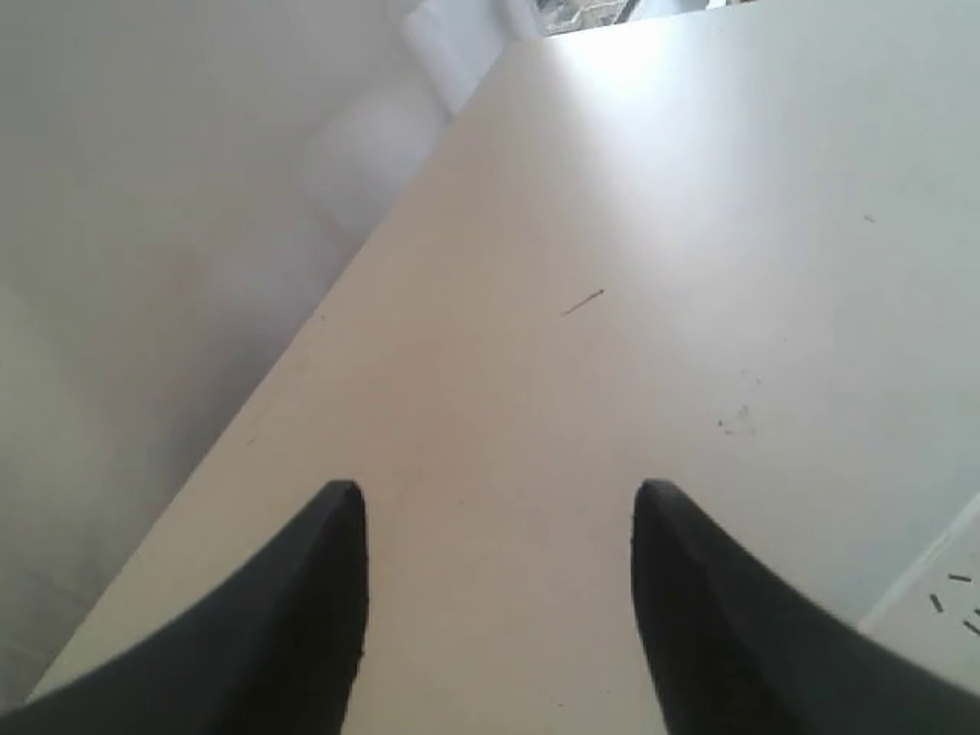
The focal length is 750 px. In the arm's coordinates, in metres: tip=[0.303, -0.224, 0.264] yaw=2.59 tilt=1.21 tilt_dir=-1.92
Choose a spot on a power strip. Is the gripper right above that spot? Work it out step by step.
Power strip: pixel (944, 597)
Going straight down, the gripper lands: below the image
Gap right in the image ~ 0.078 m
Gap up in the image ~ 0.073 m
Image right, in the arm's axes = (cos(yaw), sin(yaw)) = (cos(2.59), sin(2.59)) = (-0.852, 0.524)
Image up, in the arm's axes = (-sin(yaw), cos(yaw)) = (-0.524, -0.852)
Move = gap right * image right + gap up * image up = 0.078 * (-0.852, 0.524) + 0.073 * (-0.524, -0.852) = (-0.105, -0.021) m
Goal = tip + move = (0.303, -0.224) + (-0.105, -0.021) = (0.198, -0.245) m
Length of the move = sqrt((-0.105)**2 + (-0.021)**2) = 0.107 m
Lined up (within 0.02 m)? 0.107 >= 0.02, so no
